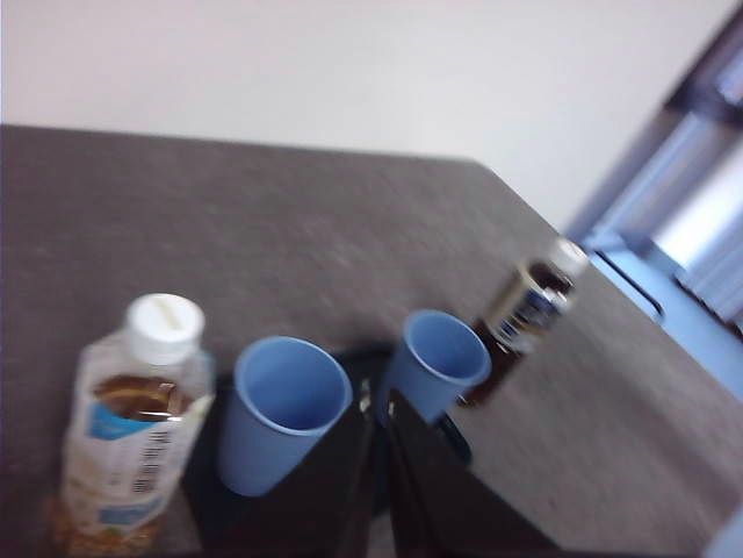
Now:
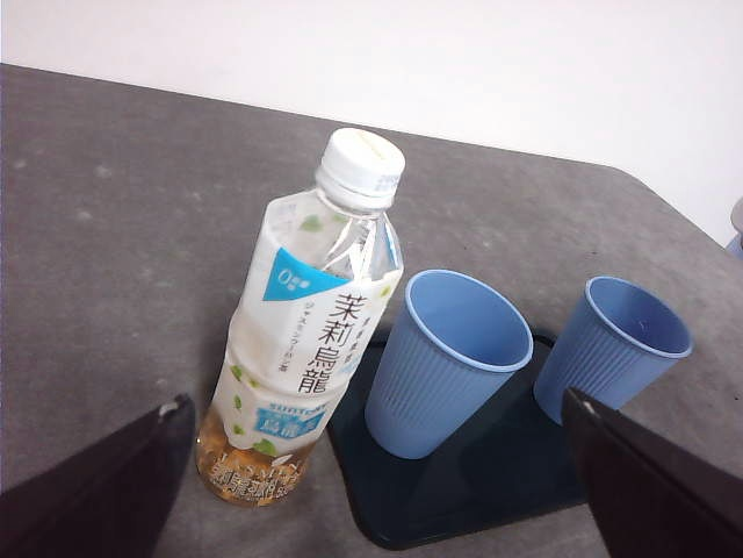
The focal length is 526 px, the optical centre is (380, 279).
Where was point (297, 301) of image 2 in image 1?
[114, 441]
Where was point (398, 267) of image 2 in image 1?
[205, 391]
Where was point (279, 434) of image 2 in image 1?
[121, 522]
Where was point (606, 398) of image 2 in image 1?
[426, 416]
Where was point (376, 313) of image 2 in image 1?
[192, 427]
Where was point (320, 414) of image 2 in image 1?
[156, 502]
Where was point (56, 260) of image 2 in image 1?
out of view
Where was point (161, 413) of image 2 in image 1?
on the gripper
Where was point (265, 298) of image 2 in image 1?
[87, 435]
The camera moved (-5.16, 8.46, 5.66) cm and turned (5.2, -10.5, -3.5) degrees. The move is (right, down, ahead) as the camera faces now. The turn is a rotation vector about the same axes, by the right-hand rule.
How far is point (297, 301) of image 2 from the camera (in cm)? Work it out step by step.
Match in image 1: (114, 441)
Lens distortion: small
Corrected for the turn = (114, 441) rotated by (-5.2, 10.5, 3.5) degrees = (210, 468)
Parallax in y = 468 - 301 = 167 px
Pixels from centre = 468 - 279 = 189 px
Depth = (focal length * move down - pixels from centre * move ahead) / parallax = (526 * 8.46 - 189 * 5.66) / 167 = (4449.96 - 1069.74) / 167 = 3380.22 / 167 = 20.2 cm
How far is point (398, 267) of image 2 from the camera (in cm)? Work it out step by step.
Match in image 1: (205, 391)
Lens distortion: small
Corrected for the turn = (205, 391) rotated by (-5.2, 10.5, 3.5) degrees = (297, 428)
Parallax in y = 428 - 267 = 161 px
Pixels from centre = 428 - 279 = 149 px
Depth = (focal length * move down - pixels from centre * move ahead) / parallax = (526 * 8.46 - 149 * 5.66) / 161 = (4449.96 - 843.34) / 161 = 3606.62 / 161 = 22.4 cm
